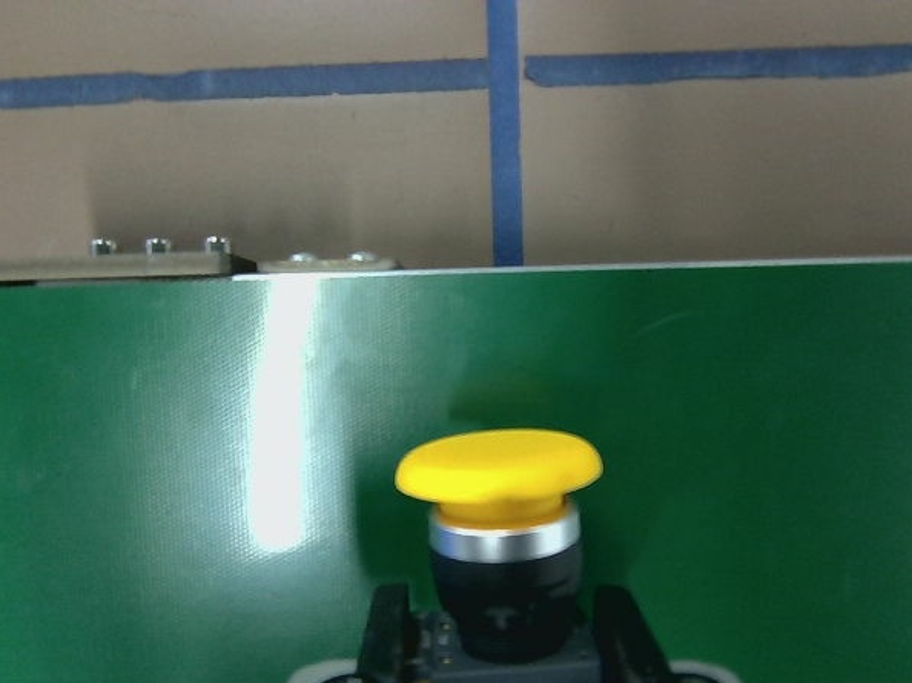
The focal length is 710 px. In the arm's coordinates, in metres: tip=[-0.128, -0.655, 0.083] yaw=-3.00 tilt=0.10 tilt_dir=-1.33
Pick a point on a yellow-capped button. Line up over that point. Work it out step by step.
Yellow-capped button: at (492, 479)
Where the gripper would land: (512, 626)
Gap right in the picture ≈ -0.004 m
Gap up in the picture ≈ 0.037 m
Picture right, in the arm's axes = (cos(yaw), sin(yaw)) = (cos(-3.00), sin(-3.00)) = (-0.990, -0.141)
Picture up, in the arm's axes = (-sin(yaw), cos(yaw)) = (0.141, -0.990)
Move = gap right × picture right + gap up × picture up = -0.004 × (-0.990, -0.141) + 0.037 × (0.141, -0.990) = (0.009, -0.036) m
New position = tip + move = (-0.128, -0.655) + (0.009, -0.036) = (-0.119, -0.691) m
Distance to move = √(0.009² + (-0.036)²) = 0.037 m
Lined up to begin with (within 0.02 m)? 0.037 ≥ 0.02, so no
